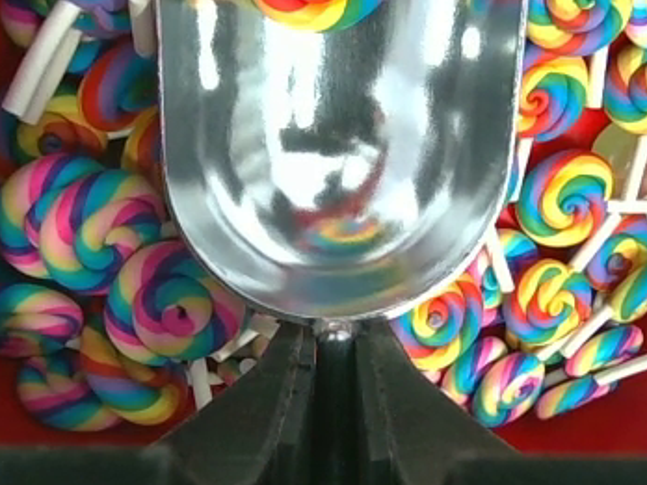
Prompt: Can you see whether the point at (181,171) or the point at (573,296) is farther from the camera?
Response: the point at (573,296)

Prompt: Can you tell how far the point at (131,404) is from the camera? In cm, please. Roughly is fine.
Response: roughly 15 cm

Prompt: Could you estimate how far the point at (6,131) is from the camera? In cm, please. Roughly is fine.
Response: roughly 14 cm

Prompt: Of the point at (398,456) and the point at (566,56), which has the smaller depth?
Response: the point at (398,456)

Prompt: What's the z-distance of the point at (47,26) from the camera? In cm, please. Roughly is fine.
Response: roughly 13 cm

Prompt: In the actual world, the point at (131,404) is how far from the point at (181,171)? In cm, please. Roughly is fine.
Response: roughly 6 cm

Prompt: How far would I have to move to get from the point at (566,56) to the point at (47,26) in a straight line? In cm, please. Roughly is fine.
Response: roughly 11 cm

